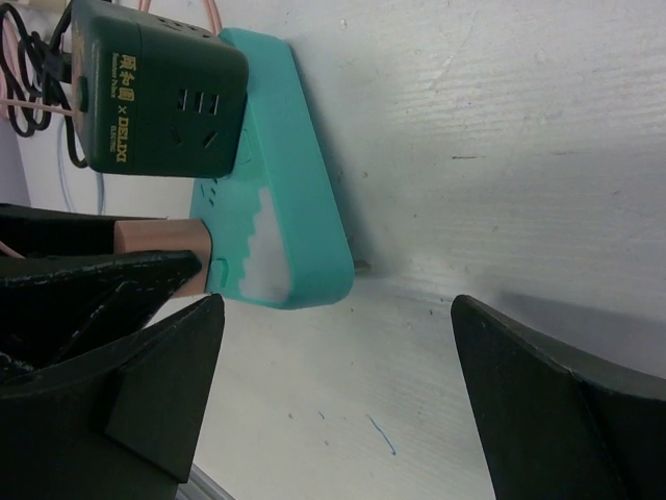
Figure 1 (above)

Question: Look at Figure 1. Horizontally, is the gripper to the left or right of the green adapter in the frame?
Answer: Right.

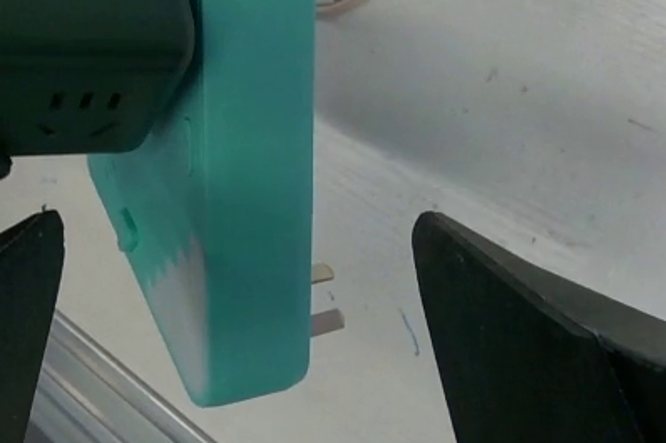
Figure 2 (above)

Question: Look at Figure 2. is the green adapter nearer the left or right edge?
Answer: Left.

